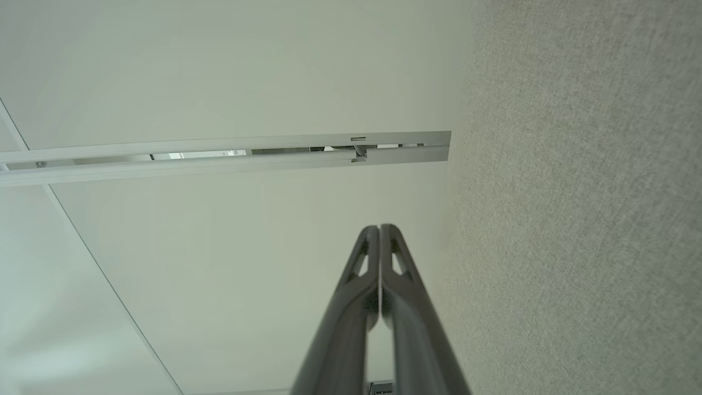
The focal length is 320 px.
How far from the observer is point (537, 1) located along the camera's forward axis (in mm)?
208

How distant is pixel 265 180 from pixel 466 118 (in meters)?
0.565

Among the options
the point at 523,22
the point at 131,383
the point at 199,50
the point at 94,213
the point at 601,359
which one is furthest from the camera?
the point at 131,383

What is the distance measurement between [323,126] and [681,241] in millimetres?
692

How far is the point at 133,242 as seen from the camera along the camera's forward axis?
86.9cm

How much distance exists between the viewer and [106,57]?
2.165ft

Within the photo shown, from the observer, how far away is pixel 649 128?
13.0cm

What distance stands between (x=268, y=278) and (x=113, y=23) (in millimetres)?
702

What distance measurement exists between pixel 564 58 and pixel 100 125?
2.910 feet

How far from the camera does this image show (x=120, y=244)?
0.871 meters

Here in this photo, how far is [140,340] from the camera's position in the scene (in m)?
1.064

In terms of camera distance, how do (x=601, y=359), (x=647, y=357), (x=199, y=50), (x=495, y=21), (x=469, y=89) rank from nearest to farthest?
(x=647, y=357) < (x=601, y=359) < (x=495, y=21) < (x=469, y=89) < (x=199, y=50)

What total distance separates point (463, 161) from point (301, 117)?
18.71 inches

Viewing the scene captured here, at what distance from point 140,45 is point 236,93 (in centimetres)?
19.7

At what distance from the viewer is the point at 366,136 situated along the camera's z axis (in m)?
0.770

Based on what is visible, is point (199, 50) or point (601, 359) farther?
point (199, 50)

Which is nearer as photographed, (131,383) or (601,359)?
(601,359)

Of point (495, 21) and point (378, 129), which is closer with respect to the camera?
point (495, 21)

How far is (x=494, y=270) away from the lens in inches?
11.02

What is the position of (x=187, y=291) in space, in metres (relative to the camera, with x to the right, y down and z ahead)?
(-0.487, 0.281, 0.969)

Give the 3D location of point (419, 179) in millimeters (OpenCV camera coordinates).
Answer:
(179, -46, 823)

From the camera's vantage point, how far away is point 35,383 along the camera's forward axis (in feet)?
3.851

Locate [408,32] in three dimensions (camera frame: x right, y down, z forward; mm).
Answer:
(118, -334, 653)
